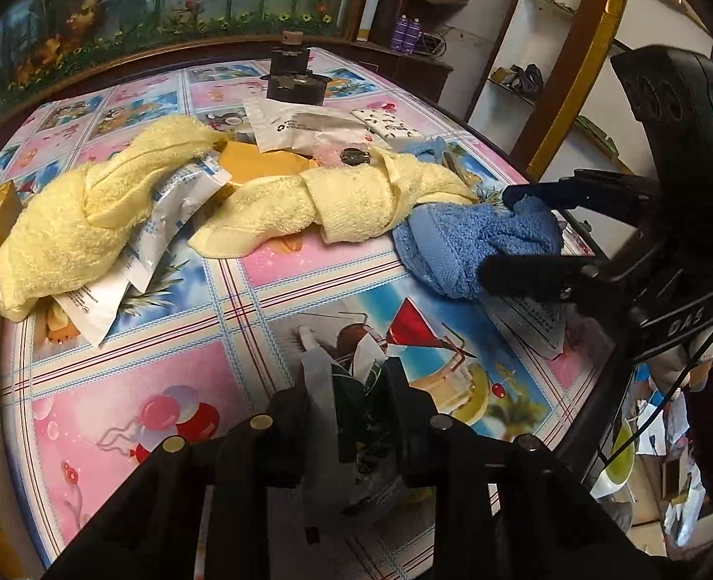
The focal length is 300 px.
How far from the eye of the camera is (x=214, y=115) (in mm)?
271

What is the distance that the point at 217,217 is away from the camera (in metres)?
0.161

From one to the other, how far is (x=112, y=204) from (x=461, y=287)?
0.597 feet

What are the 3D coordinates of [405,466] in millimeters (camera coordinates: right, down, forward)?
(13, 44, 64)

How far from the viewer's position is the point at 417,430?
75 millimetres

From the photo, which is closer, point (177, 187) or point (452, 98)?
point (177, 187)

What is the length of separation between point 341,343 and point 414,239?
0.249 ft

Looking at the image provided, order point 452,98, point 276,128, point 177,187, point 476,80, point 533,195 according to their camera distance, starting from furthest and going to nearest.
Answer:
point 452,98 → point 476,80 → point 276,128 → point 533,195 → point 177,187

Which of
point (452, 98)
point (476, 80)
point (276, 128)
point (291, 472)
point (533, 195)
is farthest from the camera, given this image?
point (452, 98)

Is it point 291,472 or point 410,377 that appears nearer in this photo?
point 291,472

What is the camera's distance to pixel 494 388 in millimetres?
148

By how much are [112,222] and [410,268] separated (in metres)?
0.168

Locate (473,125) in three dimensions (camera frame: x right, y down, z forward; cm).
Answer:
(56.6, -78.7, 118.2)

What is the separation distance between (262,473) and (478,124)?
153.3 cm

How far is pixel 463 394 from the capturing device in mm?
143

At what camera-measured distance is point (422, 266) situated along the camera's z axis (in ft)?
0.564

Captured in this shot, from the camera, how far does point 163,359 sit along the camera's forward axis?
11.7cm

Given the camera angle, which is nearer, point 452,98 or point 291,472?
point 291,472

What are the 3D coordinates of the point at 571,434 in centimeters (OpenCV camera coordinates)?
(13.7, 9.2, 13.4)

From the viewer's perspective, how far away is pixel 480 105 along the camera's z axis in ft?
3.552

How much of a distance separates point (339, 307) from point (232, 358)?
0.203 feet

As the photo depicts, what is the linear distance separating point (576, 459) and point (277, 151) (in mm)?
290

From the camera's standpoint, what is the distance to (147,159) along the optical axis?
4.20 inches
